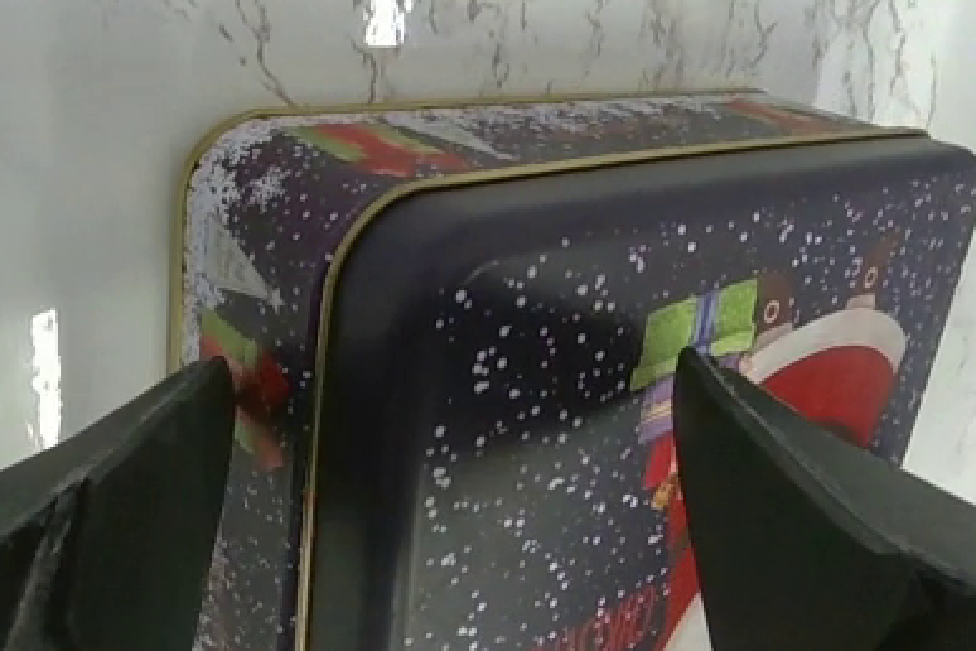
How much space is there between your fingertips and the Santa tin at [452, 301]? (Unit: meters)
0.030 meters

